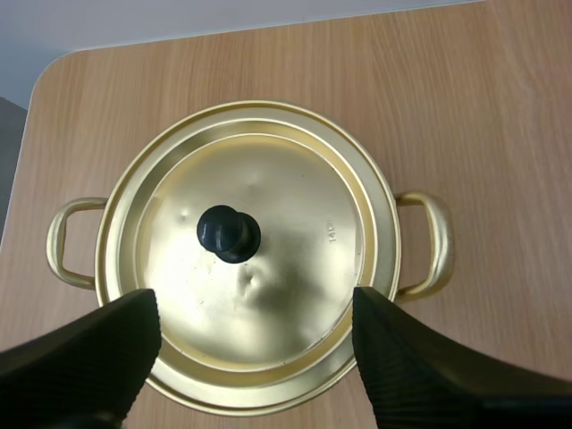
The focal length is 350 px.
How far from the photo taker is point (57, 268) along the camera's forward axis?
18.6 cm

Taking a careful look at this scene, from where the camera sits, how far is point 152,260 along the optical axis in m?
0.198

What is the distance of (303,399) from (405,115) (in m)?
0.210

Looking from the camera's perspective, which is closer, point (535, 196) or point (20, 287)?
point (535, 196)

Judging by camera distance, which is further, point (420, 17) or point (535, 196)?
point (420, 17)

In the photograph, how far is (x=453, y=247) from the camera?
152 mm

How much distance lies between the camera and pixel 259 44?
30.4cm

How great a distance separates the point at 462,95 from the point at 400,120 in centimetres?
5.0

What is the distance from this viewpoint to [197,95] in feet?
0.994

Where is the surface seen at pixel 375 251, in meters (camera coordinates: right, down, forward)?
(0.042, 0.019, 0.174)

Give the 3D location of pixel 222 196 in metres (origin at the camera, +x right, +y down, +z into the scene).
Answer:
(-0.039, -0.010, 0.195)

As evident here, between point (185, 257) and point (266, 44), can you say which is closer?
point (185, 257)

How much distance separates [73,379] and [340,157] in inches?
5.97

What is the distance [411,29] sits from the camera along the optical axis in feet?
0.928

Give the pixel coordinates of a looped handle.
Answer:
[67,242]

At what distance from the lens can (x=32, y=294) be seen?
0.285 meters

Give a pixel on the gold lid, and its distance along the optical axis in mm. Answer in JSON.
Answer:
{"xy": [268, 179], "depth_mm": 195}

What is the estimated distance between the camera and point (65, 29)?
314 millimetres

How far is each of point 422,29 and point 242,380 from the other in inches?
11.40
